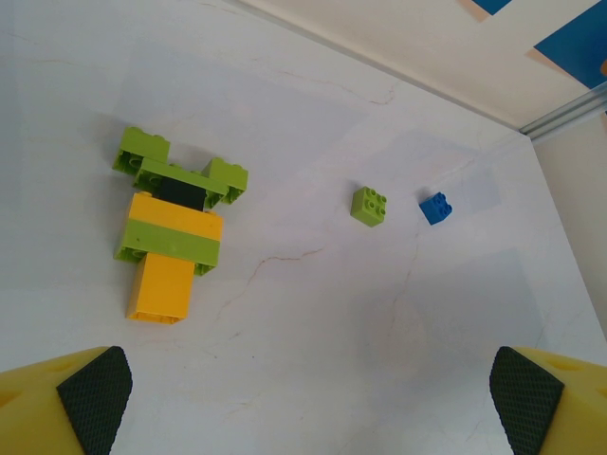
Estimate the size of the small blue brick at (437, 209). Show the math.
Physical span ≈ 3.2 cm
Edges: (430, 198), (443, 219)
Apparent span = √((443 − 430)² + (219 − 198)²) = 25 px
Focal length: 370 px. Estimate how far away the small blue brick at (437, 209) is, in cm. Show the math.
Depth = focal length × physical span / apparent span = 370 × 3.2 / 25 = 47.4 cm
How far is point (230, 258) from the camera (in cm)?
30.2
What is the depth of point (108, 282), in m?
0.246
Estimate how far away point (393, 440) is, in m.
0.333
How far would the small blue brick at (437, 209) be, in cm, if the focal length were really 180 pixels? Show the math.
Depth = focal length × physical span / apparent span = 180 × 3.2 / 25 = 23.0 cm
